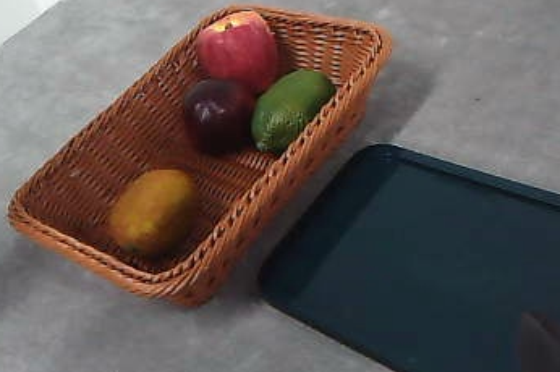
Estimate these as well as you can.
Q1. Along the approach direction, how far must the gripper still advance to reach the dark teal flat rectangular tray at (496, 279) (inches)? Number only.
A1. 11.7

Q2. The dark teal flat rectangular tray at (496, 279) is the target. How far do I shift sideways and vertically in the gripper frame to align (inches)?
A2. right 6.1, down 6.4

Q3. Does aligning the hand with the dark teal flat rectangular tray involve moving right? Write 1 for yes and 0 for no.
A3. 1

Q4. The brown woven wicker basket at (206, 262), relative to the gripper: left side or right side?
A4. left

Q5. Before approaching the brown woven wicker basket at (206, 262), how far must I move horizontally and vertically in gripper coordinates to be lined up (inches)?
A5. left 1.1, down 6.2

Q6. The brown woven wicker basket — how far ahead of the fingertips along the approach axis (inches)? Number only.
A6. 12.0

